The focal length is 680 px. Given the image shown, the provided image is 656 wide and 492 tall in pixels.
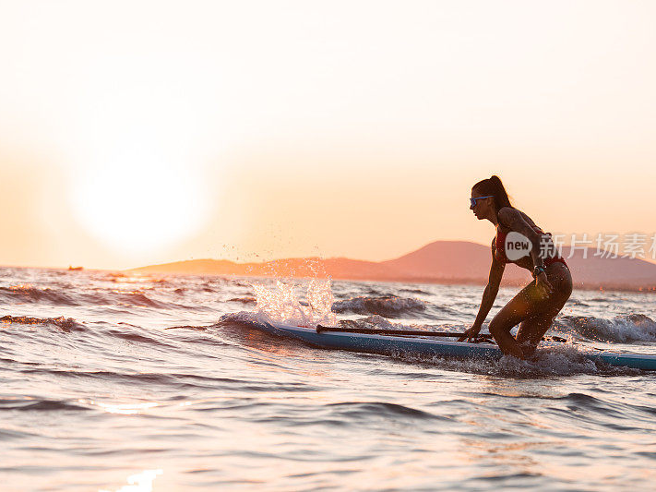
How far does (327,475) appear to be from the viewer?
11.2 ft

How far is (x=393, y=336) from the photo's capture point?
31.1 feet

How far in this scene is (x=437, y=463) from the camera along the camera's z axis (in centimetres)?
364

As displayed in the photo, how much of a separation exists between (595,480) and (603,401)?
2.63 meters

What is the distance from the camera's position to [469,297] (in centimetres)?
3714

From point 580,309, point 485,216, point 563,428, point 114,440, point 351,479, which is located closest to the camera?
point 351,479

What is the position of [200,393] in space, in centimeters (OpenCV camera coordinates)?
(-105, 122, 559)

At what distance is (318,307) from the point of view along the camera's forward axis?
492 inches

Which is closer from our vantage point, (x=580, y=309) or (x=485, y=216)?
(x=485, y=216)

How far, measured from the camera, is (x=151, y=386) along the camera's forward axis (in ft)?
19.3

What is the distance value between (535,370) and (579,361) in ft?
3.10

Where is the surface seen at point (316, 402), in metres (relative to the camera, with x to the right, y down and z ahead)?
(-0.09, 1.23, 5.30)

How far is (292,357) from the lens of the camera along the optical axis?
28.0ft

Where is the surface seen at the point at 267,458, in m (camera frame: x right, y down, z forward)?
(-0.33, 1.16, 3.70)

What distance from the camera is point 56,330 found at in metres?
9.28

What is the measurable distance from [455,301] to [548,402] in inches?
982

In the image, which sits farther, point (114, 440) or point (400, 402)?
point (400, 402)

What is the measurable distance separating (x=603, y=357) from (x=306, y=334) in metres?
4.15

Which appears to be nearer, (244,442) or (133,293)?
(244,442)

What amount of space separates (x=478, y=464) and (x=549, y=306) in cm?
377

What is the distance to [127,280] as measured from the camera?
59.9 meters

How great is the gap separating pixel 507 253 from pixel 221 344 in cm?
446

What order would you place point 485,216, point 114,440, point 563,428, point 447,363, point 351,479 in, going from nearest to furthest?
1. point 351,479
2. point 114,440
3. point 563,428
4. point 485,216
5. point 447,363
